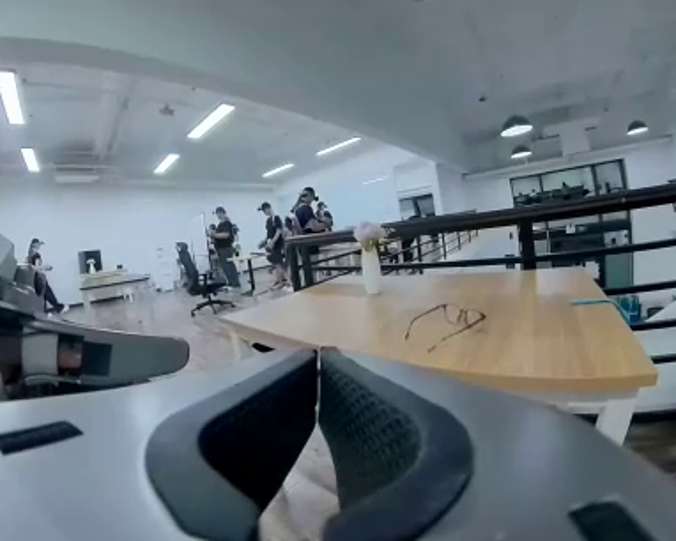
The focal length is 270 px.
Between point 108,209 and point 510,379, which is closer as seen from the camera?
point 510,379

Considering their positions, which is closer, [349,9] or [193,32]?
[193,32]

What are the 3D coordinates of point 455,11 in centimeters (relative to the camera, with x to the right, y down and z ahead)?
(148.7, -296.8, 212.3)

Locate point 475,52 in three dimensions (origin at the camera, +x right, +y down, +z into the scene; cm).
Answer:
(206.8, -302.8, 283.1)

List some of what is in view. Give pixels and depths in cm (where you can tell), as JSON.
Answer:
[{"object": "vase", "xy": [372, 260], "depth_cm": 108.2}, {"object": "glasses", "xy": [446, 324]}]

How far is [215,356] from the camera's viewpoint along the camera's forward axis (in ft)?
8.113

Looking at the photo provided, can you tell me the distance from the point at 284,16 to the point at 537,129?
19.520 ft

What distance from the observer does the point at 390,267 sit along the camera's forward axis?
1.533 meters

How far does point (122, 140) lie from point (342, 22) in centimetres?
455.8

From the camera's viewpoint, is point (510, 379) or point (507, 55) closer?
point (510, 379)

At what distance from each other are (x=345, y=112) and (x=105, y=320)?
15.906ft

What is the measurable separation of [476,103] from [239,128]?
4580 millimetres

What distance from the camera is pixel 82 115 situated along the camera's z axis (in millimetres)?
2762

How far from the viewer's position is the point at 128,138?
3784 mm

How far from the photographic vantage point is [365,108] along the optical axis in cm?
268.9

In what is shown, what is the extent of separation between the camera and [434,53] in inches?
113.08

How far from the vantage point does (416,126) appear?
144.31 inches

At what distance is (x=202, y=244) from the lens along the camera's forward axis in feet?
16.439
